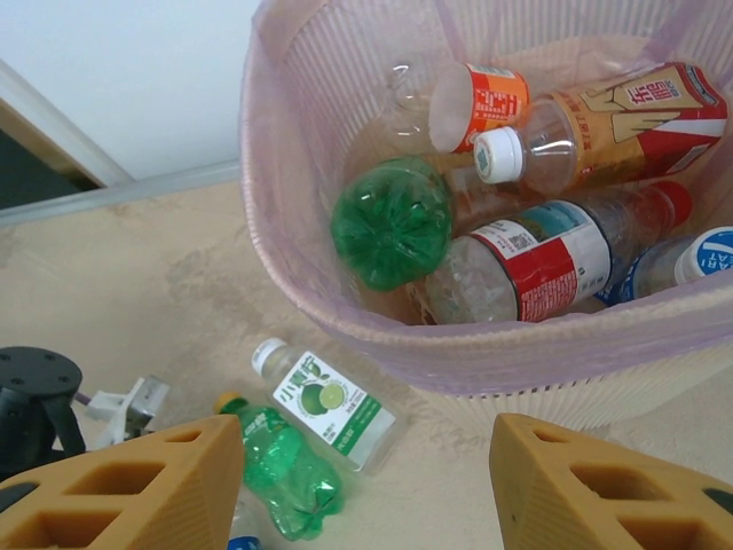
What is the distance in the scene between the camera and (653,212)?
27.3cm

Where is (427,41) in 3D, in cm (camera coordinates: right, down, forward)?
(4.1, -14.9, 29.0)

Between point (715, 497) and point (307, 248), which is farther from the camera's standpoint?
point (307, 248)

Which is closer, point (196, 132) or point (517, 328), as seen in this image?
point (517, 328)

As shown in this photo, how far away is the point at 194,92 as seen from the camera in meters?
0.643

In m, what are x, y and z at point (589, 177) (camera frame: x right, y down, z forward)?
(0.127, -0.053, 0.252)

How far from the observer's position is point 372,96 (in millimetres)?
306

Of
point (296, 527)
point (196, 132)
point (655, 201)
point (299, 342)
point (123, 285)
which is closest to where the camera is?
point (655, 201)

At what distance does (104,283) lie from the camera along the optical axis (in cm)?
62.3

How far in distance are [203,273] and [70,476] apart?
0.534 metres

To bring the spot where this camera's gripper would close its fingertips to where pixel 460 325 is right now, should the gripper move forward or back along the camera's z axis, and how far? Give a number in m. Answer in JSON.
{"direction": "forward", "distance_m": 0.032}

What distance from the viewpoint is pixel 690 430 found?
0.341 metres

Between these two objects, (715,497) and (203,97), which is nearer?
(715,497)

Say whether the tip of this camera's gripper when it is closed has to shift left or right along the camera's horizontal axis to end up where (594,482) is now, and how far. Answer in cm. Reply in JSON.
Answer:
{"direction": "right", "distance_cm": 3.7}

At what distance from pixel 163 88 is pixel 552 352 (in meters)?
0.680

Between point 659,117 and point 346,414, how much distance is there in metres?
0.306

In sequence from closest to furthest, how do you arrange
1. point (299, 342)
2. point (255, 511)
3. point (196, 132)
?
1. point (255, 511)
2. point (299, 342)
3. point (196, 132)

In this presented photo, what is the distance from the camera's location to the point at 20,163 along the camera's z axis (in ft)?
2.536

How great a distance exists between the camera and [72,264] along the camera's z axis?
0.665m

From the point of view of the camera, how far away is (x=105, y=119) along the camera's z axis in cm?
70.0

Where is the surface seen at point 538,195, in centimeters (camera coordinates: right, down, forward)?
(11.0, -4.8, 28.2)

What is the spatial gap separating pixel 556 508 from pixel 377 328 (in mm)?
74

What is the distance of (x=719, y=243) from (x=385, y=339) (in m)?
0.164

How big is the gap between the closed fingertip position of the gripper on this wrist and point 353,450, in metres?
0.296

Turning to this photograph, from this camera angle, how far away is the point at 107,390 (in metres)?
0.529

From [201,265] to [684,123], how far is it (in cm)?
51.9

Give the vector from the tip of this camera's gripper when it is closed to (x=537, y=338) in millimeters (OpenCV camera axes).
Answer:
(43, -17, 19)
